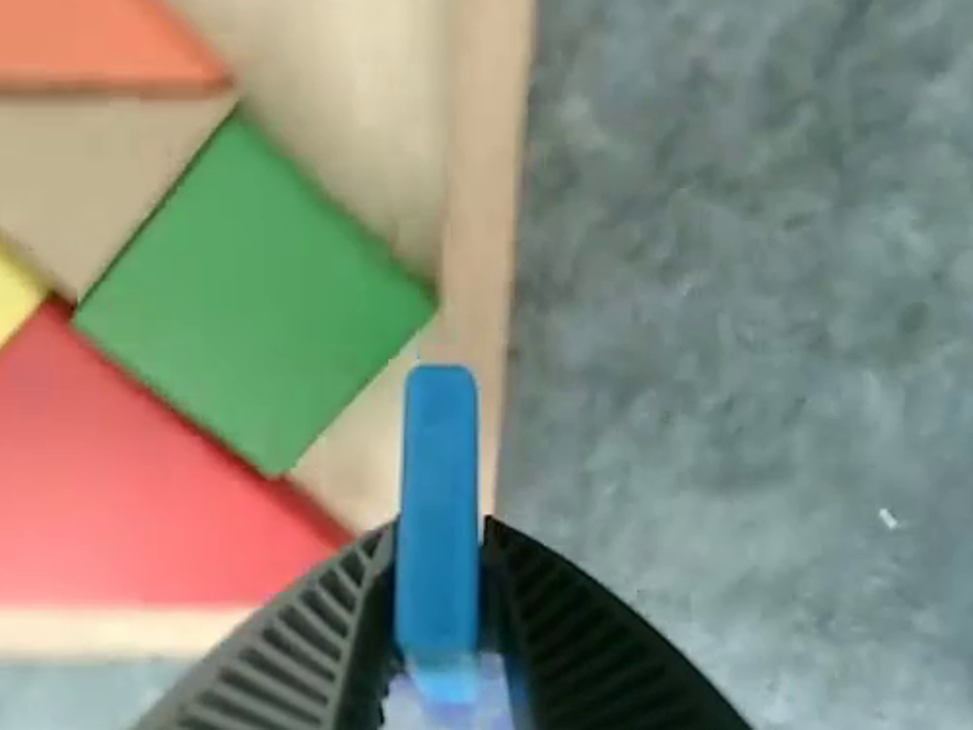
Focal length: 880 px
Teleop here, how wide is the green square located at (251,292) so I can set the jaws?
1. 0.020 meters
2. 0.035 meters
2

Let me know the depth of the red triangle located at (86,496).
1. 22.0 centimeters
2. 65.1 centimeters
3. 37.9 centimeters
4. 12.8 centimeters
4

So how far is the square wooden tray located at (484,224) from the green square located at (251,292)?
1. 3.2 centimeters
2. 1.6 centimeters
1

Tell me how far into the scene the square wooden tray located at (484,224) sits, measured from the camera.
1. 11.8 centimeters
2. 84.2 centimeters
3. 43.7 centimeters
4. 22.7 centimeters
1

